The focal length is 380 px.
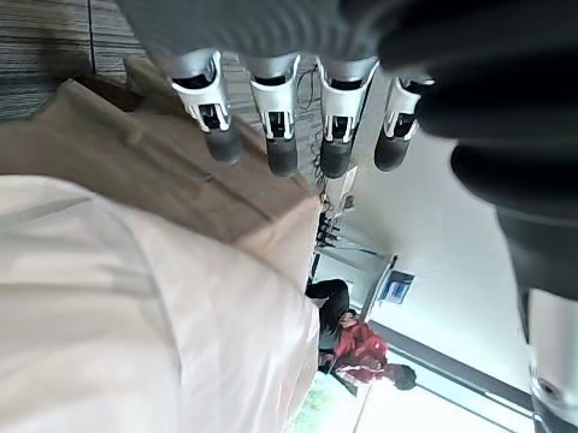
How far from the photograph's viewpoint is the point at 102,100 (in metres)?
0.51

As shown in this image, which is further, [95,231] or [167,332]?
[167,332]

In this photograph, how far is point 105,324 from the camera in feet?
0.86

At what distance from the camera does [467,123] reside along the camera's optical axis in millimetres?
64

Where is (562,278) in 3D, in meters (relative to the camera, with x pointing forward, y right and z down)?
(0.068, 0.054, 0.012)

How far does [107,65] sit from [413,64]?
2.797 ft

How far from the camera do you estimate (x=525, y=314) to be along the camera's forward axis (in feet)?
0.28

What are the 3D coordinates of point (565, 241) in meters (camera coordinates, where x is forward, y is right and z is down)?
(0.065, 0.051, 0.004)

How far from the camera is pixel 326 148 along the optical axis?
6.68 inches

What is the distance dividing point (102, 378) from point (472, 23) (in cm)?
28.3

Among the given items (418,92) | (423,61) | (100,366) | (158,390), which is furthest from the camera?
(158,390)

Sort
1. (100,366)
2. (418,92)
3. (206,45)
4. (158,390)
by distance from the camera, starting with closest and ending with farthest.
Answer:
(206,45) < (418,92) < (100,366) < (158,390)

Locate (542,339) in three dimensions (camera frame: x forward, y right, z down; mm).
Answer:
(81, 60, 29)

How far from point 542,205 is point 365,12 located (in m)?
0.04

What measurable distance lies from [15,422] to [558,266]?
0.27 m

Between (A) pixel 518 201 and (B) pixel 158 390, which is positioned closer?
(A) pixel 518 201

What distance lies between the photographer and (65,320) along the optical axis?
0.811 ft

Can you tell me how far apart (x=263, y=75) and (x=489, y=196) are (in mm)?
81

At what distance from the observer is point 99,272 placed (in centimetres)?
26.7

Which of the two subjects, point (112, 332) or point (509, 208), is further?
point (112, 332)

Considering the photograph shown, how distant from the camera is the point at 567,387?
0.267 ft

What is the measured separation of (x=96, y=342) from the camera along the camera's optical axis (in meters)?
0.26

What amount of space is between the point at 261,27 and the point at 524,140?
1.99 inches
